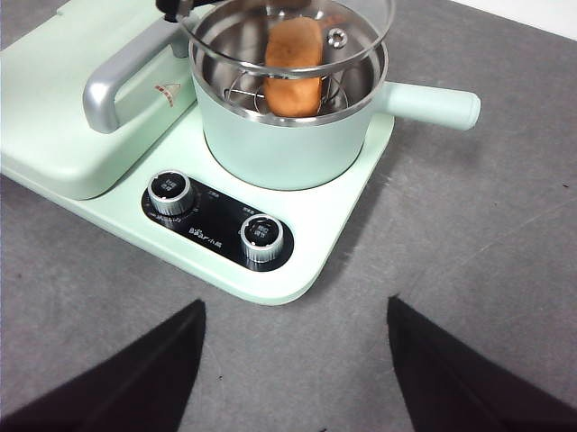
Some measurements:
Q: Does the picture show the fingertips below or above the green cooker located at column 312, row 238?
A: The fingertips appear below the green cooker located at column 312, row 238 in the picture.
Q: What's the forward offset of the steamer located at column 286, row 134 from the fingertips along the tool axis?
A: Estimated 7.5in.
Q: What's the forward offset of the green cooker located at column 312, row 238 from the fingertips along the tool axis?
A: Estimated 7.8in.
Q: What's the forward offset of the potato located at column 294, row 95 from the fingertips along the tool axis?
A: Estimated 9.3in.
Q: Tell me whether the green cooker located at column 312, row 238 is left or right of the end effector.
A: Easy: right.
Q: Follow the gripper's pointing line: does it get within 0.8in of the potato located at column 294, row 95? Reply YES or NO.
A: NO
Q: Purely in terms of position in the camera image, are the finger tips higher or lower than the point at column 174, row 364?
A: In the camera image, the finger tips appear higher than the point at column 174, row 364.
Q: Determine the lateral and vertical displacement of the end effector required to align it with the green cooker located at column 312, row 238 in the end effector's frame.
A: Move the gripper 0.5in right and 2.6in down.
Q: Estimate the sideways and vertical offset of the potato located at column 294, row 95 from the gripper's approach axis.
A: It's 0.1in left and 1.7in up in the gripper's frame.
